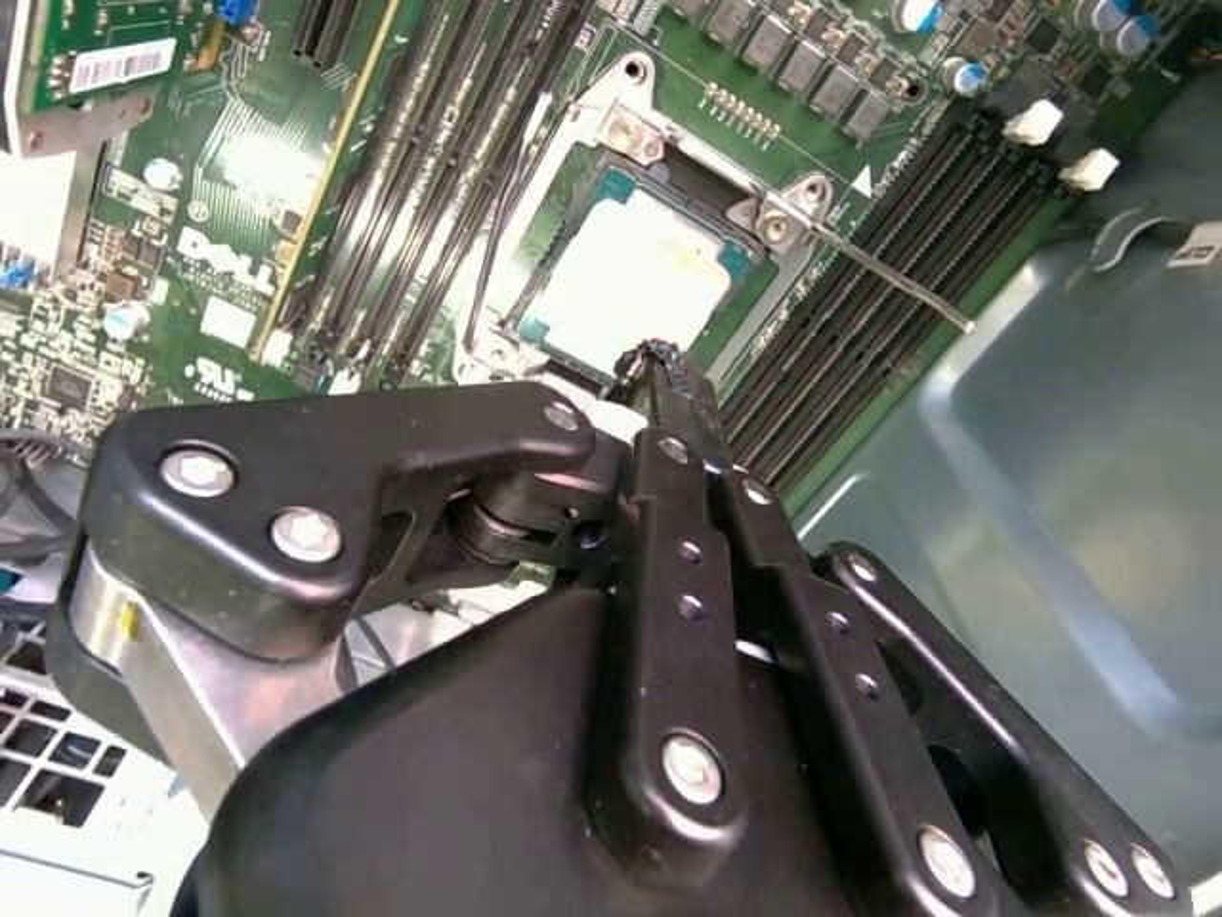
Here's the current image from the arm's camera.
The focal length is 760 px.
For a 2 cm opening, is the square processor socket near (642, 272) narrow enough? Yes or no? no
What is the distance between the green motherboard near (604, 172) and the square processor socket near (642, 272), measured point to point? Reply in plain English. Close to 3 cm.
